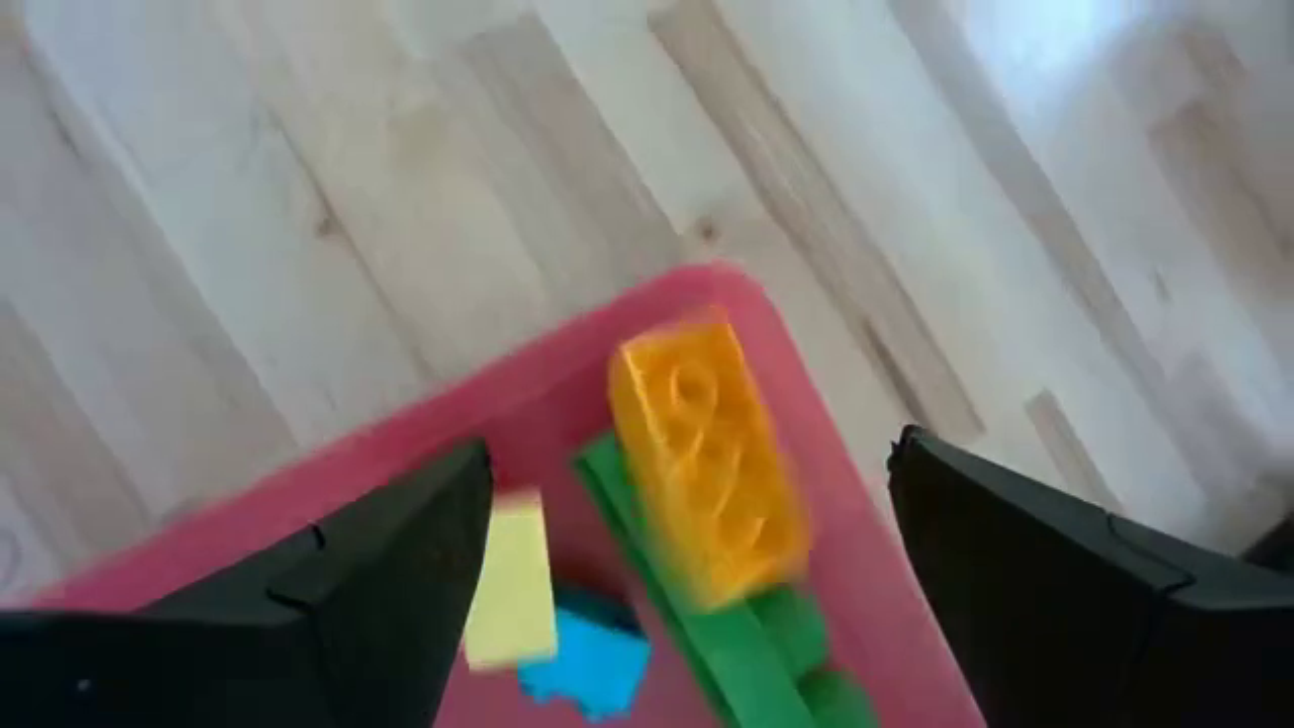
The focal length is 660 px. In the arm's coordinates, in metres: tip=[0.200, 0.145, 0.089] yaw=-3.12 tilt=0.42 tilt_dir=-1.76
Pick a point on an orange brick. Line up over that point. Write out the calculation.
Orange brick: at (708, 464)
Spot straight below the gripper: (666, 446)
Error right in the picture ≈ 0.011 m
Error up in the picture ≈ -0.005 m
Picture right, in the arm's axes = (cos(yaw), sin(yaw)) = (cos(-3.12), sin(-3.12)) = (-1.000, -0.022)
Picture up, in the arm's axes = (-sin(yaw), cos(yaw)) = (0.022, -1.000)
Move = error right · picture right + error up · picture up = 0.011 · (-1.000, -0.022) + (-0.005) · (0.022, -1.000) = (-0.011, 0.005) m
New position = tip + move = (0.200, 0.145) + (-0.011, 0.005) = (0.189, 0.150) m
Length of the move = √((-0.011)² + 0.005²) = 0.012 m
Lined up to begin with (within 0.02 m)? 0.012 < 0.02, so yes
